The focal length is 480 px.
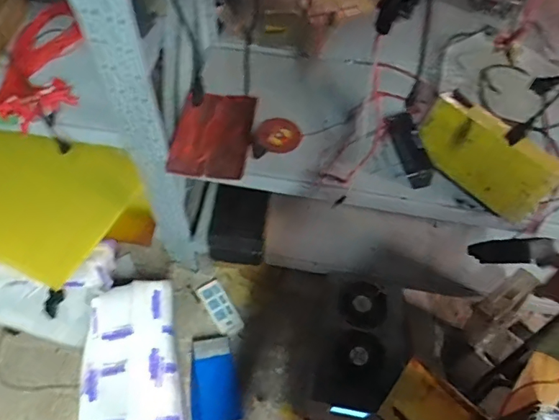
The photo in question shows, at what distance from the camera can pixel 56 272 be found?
1.408 m

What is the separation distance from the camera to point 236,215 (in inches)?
49.85

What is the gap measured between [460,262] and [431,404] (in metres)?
0.462

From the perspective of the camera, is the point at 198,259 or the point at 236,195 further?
the point at 198,259

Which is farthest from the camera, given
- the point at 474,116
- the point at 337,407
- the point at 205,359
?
the point at 205,359

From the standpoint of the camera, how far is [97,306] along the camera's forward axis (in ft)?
4.026

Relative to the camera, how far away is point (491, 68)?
120.3 centimetres

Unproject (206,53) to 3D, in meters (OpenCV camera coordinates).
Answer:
(-0.197, -0.421, 1.281)

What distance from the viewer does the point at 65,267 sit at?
1410 mm

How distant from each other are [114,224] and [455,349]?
1.148m

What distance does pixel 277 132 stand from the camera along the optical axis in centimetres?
111.6

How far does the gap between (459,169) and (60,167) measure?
1.049m

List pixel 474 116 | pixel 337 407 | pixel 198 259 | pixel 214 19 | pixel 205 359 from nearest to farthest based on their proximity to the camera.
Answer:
pixel 474 116
pixel 337 407
pixel 214 19
pixel 205 359
pixel 198 259

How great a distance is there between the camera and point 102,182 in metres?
1.375

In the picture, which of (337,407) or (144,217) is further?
(144,217)

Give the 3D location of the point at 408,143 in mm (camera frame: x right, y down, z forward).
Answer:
(272, -141, 1033)

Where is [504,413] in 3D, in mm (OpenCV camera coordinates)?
(470, 426, 1037)

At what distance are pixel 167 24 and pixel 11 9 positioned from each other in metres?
0.386

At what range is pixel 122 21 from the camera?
2.462ft

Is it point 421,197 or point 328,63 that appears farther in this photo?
point 328,63

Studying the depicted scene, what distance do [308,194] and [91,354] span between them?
67.7 centimetres

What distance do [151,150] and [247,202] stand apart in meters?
0.294

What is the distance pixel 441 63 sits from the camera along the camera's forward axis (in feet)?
4.094
